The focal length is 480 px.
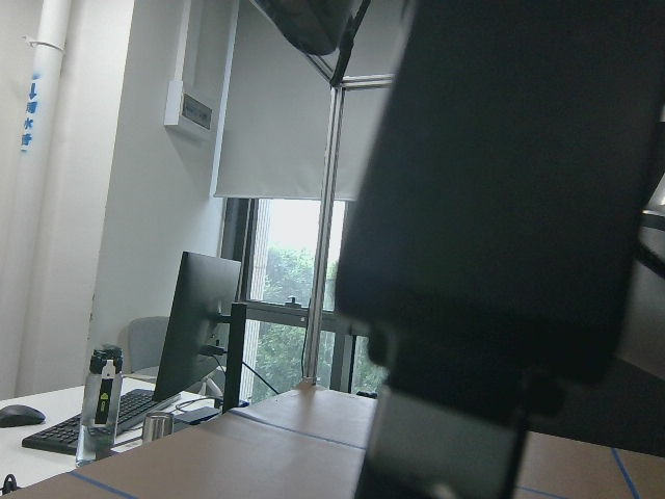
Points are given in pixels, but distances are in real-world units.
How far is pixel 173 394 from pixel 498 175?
3.603ft

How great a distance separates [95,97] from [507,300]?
2651 millimetres

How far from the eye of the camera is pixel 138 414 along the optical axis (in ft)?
4.105

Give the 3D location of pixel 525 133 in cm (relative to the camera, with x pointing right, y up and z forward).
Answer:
(3.4, 2.1, 8.5)

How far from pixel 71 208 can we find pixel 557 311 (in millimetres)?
2593

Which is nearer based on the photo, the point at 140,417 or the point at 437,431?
the point at 437,431

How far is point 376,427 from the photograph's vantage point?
88mm

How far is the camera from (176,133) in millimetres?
2665

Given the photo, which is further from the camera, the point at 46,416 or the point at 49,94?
the point at 49,94

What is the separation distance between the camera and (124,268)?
2386mm

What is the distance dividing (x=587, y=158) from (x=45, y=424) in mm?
1382

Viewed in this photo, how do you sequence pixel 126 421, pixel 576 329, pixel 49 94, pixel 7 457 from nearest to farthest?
1. pixel 576 329
2. pixel 7 457
3. pixel 126 421
4. pixel 49 94

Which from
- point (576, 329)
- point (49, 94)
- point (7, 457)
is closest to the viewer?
point (576, 329)

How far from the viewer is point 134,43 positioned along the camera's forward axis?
7.716 ft

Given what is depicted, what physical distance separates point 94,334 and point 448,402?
2.470 m

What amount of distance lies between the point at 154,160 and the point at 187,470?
2.081 m

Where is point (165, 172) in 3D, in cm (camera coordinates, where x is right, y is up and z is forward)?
(-90.3, 43.2, 261.0)

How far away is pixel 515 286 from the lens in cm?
7.9

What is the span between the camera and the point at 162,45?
2.518 meters

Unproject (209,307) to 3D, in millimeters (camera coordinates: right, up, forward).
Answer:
(-313, -140, 1225)

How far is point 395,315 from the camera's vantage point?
0.085 m

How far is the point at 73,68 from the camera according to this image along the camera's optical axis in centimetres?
238.4

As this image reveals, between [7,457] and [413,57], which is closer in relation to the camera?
[413,57]
